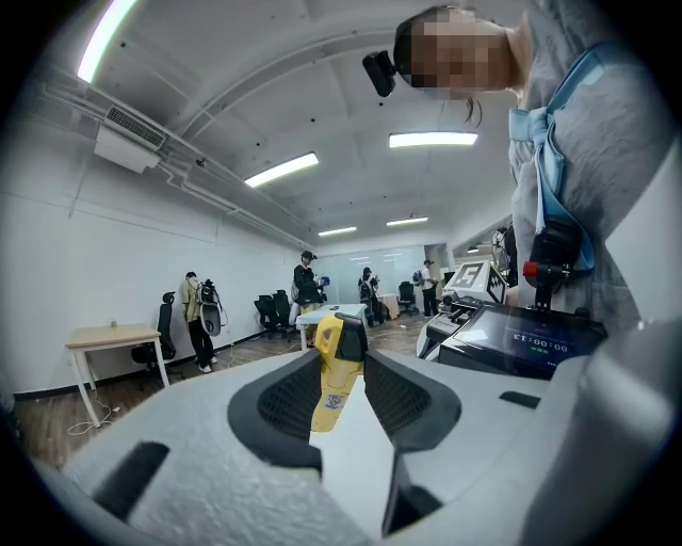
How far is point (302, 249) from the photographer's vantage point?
237.20 inches

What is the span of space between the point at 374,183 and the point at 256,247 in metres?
3.47

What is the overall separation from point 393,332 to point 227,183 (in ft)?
15.11

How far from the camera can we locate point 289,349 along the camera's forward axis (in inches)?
106.13

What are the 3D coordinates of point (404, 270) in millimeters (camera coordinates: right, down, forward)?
(2095, -98, 5110)

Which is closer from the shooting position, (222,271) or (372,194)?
(222,271)

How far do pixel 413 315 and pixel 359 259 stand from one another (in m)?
2.55

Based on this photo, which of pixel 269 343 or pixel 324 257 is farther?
pixel 324 257

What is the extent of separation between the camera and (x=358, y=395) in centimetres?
46.8

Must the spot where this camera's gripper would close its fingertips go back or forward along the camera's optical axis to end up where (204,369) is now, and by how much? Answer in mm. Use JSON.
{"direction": "forward", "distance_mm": 1547}

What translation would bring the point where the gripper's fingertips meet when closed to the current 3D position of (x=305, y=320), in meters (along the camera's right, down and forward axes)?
(-0.487, 0.578, 1.957)

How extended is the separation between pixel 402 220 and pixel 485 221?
7.962 feet

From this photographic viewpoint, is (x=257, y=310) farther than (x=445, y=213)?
No

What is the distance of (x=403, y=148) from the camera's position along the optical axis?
258.6cm

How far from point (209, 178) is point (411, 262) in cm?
581.1

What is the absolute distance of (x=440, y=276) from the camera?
487.0 cm

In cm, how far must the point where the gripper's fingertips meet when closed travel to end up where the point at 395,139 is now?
233.5

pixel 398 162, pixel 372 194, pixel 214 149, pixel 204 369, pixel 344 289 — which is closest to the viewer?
pixel 204 369

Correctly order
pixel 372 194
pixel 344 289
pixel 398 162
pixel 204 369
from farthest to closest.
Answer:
pixel 344 289, pixel 372 194, pixel 398 162, pixel 204 369

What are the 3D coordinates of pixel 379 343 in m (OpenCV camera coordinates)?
(0.703, 1.286, 2.736)

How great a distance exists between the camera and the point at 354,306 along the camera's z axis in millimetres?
2781

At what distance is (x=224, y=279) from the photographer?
280.7cm

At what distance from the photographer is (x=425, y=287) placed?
4.02 m

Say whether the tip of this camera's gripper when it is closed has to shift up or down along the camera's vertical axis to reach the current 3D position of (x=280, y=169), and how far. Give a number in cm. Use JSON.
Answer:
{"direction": "up", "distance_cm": 149.4}

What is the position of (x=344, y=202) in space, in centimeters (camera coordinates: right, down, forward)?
(10.9, -219.9, 470.1)

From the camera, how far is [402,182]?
3767 mm

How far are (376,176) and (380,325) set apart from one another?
3.72 meters
